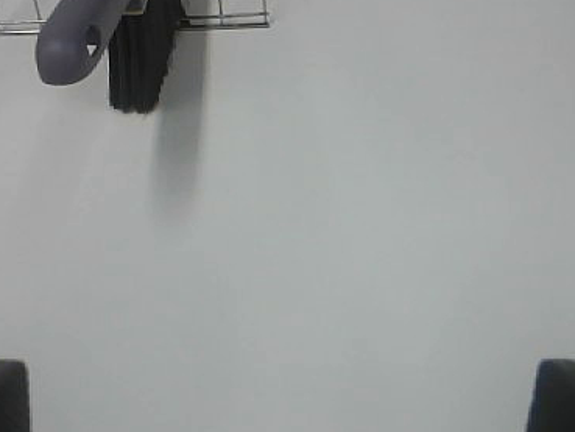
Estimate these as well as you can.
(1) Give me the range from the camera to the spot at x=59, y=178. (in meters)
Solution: 0.509 m
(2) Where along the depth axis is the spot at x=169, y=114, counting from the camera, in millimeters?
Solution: 554 mm
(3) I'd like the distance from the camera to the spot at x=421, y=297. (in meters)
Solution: 0.439 m
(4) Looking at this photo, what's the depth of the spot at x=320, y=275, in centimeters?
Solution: 45.1 cm
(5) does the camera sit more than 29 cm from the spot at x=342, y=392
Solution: yes
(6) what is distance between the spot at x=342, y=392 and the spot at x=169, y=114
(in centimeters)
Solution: 25.1 cm
